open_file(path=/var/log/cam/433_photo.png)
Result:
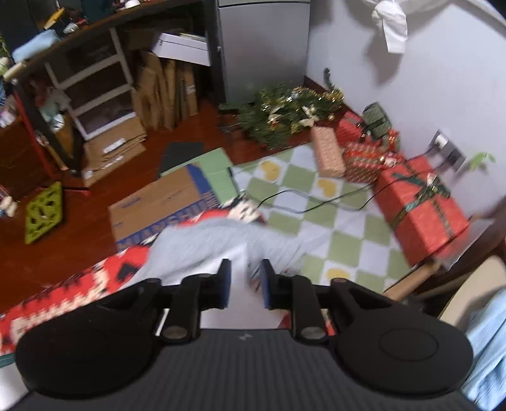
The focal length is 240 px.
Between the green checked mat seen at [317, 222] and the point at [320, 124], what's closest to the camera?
the green checked mat seen at [317, 222]
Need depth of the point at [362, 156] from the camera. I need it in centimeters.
82.7 centimetres
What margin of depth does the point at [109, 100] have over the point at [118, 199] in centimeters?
16.6 centimetres
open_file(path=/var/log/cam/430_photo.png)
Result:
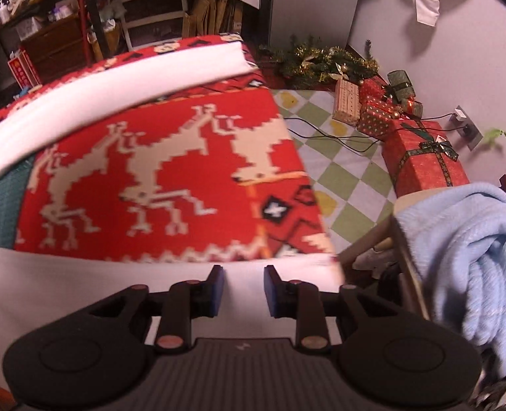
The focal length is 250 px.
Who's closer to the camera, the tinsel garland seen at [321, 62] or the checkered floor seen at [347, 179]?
the checkered floor
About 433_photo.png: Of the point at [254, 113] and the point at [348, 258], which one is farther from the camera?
the point at [254, 113]
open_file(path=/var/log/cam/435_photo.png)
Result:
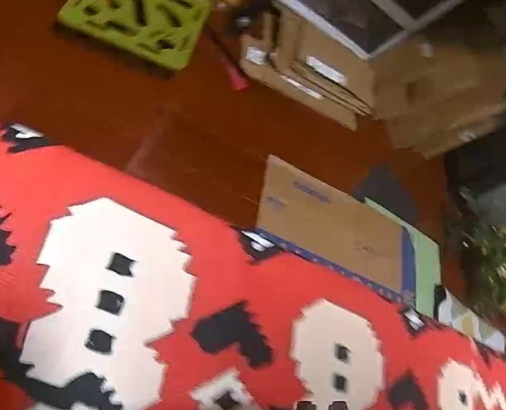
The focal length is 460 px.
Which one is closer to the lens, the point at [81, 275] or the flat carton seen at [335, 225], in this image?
the point at [81, 275]
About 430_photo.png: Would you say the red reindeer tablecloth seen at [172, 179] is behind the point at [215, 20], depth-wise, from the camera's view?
no
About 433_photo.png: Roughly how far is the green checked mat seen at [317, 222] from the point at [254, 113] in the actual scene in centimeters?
59.6 centimetres
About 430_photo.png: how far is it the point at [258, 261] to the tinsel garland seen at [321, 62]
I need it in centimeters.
123.7 centimetres
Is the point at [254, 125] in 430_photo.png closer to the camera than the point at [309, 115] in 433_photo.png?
yes
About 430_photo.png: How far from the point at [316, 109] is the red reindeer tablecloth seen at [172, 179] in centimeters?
99.5 centimetres
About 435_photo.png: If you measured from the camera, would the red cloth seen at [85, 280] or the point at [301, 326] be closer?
the red cloth seen at [85, 280]
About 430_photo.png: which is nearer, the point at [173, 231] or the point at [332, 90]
the point at [173, 231]
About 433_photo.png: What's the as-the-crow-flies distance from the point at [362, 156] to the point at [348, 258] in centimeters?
39.5 centimetres
